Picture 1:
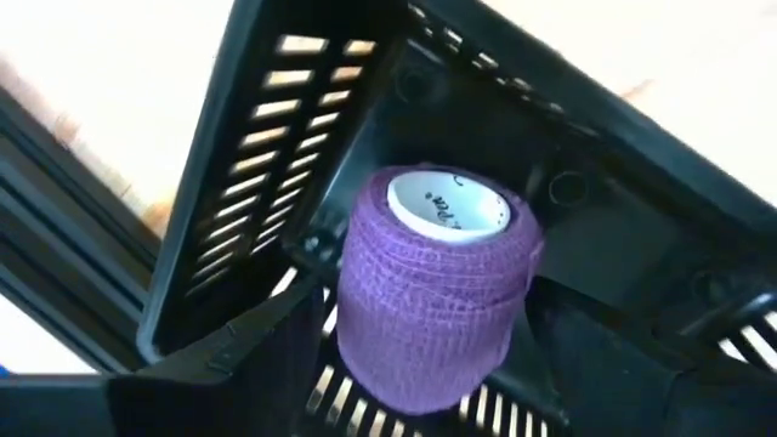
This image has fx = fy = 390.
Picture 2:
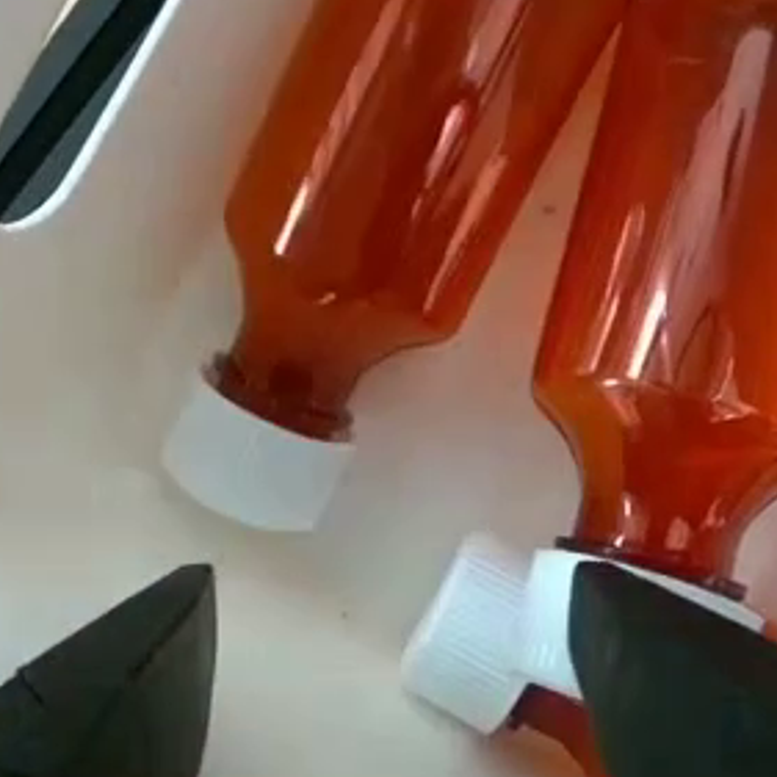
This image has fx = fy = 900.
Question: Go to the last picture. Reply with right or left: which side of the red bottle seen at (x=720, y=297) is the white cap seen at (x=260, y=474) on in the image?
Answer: left

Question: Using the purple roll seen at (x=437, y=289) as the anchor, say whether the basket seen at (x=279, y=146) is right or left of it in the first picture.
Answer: left

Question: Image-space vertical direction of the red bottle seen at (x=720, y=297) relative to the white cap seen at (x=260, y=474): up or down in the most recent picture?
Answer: up

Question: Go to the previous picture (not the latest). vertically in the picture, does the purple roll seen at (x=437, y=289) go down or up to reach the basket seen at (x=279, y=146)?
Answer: up

